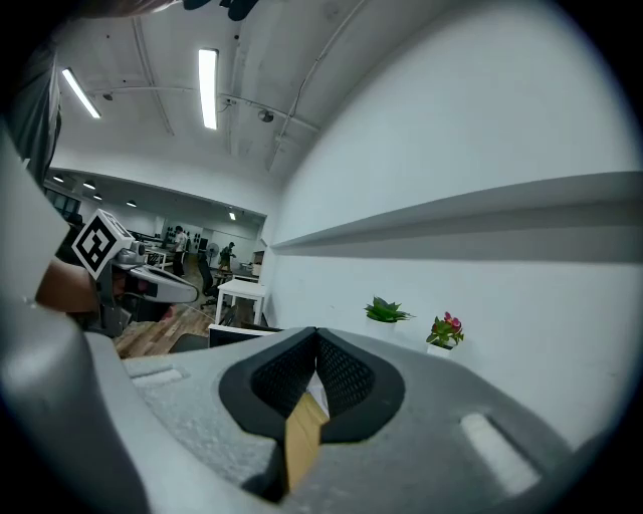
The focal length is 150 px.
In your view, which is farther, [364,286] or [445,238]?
[364,286]

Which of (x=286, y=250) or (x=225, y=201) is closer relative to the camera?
(x=286, y=250)

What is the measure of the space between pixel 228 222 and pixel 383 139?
5.080 meters

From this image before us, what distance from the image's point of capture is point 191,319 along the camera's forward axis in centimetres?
185.7

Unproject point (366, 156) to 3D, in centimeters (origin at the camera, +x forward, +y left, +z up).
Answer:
(73.9, -25.6, 55.3)

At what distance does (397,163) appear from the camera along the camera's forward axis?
0.540 meters

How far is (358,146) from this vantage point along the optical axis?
83.1cm

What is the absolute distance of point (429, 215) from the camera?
1.608 feet

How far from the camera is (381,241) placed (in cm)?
76.6

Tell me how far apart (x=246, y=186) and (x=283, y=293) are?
238.3cm

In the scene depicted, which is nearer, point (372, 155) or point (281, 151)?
point (372, 155)

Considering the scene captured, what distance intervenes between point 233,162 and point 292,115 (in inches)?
74.89

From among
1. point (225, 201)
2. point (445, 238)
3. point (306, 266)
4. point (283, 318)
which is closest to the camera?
point (445, 238)

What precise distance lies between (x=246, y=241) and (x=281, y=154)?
3199mm

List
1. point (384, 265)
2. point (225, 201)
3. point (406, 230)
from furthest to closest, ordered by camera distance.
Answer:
point (225, 201) → point (384, 265) → point (406, 230)

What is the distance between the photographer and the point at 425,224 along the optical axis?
55.8 cm

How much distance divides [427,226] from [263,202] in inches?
122.93

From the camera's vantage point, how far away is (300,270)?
1.641 meters

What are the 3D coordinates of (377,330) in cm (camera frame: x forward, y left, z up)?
(45.1, -18.7, -24.8)

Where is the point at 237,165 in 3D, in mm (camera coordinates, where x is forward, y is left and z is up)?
(2741, 1768, 1932)

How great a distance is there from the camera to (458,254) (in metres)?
0.426

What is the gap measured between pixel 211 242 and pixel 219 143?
2.914 metres

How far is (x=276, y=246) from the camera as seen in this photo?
2579mm
